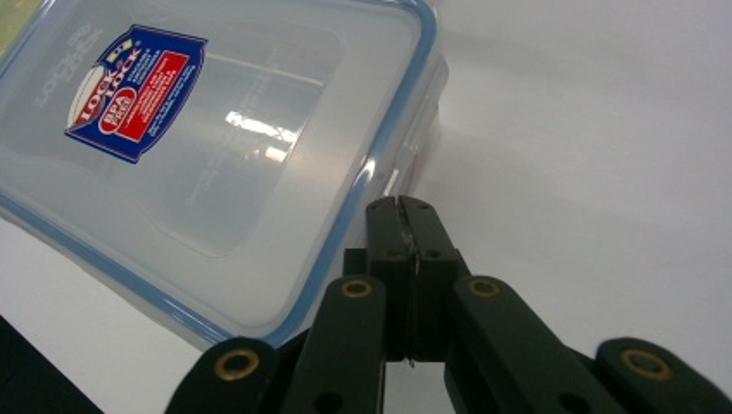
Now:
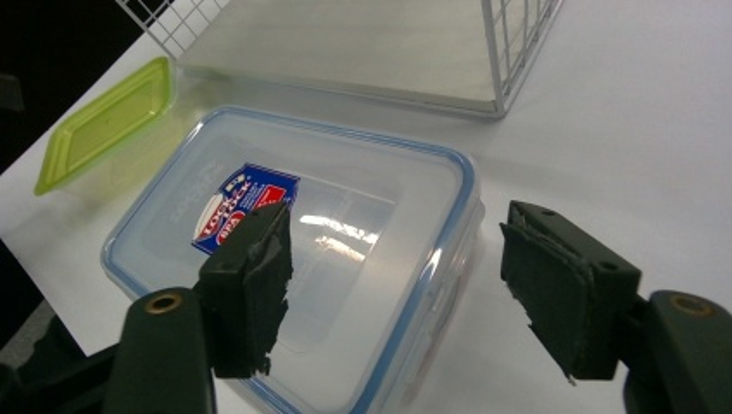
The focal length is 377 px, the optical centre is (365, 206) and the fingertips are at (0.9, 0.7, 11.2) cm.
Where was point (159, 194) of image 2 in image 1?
[16, 72]
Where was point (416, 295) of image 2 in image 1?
[354, 197]
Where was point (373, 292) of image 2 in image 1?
[301, 193]
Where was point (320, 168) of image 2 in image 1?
[234, 25]
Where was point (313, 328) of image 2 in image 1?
[231, 230]
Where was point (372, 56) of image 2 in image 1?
out of view
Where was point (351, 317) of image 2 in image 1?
[277, 216]
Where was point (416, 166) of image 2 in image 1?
[360, 22]
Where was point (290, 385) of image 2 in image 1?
[208, 298]
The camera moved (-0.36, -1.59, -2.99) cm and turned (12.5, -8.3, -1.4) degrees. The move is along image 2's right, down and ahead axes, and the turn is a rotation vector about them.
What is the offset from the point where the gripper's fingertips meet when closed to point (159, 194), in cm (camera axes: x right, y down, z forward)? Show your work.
Same point in image 1: (16, 72)
Lens distortion: small
With the camera's turn undone = (16, 72) rotated by (-12.5, 8.3, 1.4) degrees = (121, 162)
Shift in x = 121 − 159 = -38 px
Pixels from centre = 121 − 365 = -244 px
Depth = (focal length × move right − pixels from centre × move ahead) / shift = (377 × (-0.36) − (-244) × (-2.99)) / (-38) = (-135.72 − 729.56) / (-38) = -865.28 / (-38) = 22.8 cm
Right of the camera = (x − centre x) × depth / focal length = (159 − 365) × 22.8 / 377 = -12.5 cm
Down from the camera = (y − centre y) × depth / focal length = (194 − 206) × 22.8 / 377 = -0.7 cm
From the fingertips = (right, down, depth) − fingertips = (-12.5, -0.7, 22.8) − (0.9, 0.7, 11.2) = (-13.4, -1.4, 11.6) cm
Is that point where the fingertips would close? no
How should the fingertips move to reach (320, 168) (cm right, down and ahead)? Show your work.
Same point in image 1: (234, 25)
Lens distortion: small
With the camera's turn undone = (234, 25) rotated by (-12.5, 8.3, 1.4) degrees = (303, 120)
Shift in y = 120 − 168 = -48 px
Pixels from centre = 120 − 206 = -86 px
Depth = (focal length × move down − pixels from centre × move ahead) / shift = (377 × (-1.59) − (-86) × (-2.99)) / (-48) = (-599.43 − 257.14) / (-48) = -856.57 / (-48) = 17.8 cm
Right of the camera = (x − centre x) × depth / focal length = (320 − 365) × 17.8 / 377 = -2.1 cm
Down from the camera = (y − centre y) × depth / focal length = (168 − 206) × 17.8 / 377 = -1.8 cm
From the fingertips = (right, down, depth) − fingertips = (-2.1, -1.8, 17.8) − (0.9, 0.7, 11.2) = (-3.0, -2.5, 6.6) cm
Is that point where the fingertips would close? no
